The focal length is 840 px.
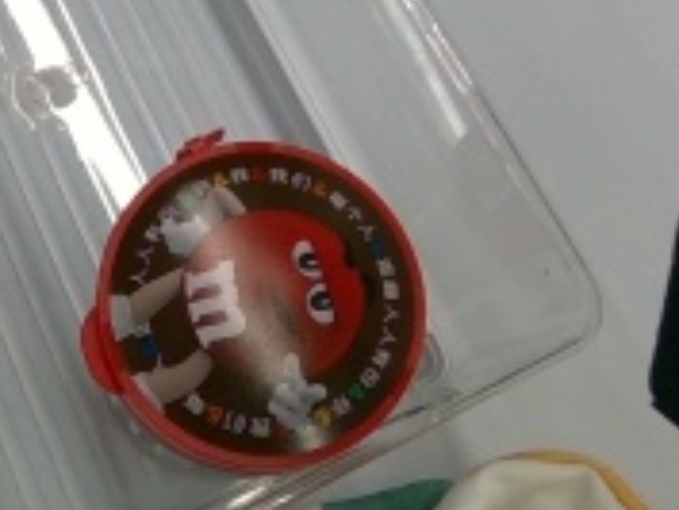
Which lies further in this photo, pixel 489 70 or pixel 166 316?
pixel 489 70

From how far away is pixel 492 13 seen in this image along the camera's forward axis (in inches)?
11.59

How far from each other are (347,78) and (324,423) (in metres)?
0.145

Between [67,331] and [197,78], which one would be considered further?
[197,78]

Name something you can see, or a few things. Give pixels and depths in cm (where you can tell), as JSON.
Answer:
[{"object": "red-lidded round candy tub", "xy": [247, 304], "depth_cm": 15.6}, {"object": "clear tray", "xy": [492, 197]}]

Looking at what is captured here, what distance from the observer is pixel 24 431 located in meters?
0.213

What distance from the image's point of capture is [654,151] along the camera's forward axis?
294 mm

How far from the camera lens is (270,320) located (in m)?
0.156

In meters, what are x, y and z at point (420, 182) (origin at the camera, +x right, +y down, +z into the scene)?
(0.024, -0.023, 0.266)

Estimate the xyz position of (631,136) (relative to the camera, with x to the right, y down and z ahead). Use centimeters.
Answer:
(9.7, -4.1, 29.4)

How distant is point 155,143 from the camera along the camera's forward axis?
0.246m

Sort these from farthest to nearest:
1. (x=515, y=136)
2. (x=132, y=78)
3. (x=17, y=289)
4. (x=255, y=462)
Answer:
(x=515, y=136)
(x=132, y=78)
(x=17, y=289)
(x=255, y=462)

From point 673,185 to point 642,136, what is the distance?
0.064ft

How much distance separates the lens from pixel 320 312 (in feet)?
0.522

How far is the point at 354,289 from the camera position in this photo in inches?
6.40

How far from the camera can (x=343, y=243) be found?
165 millimetres

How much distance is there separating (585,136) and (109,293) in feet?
0.624

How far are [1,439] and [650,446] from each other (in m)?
0.184
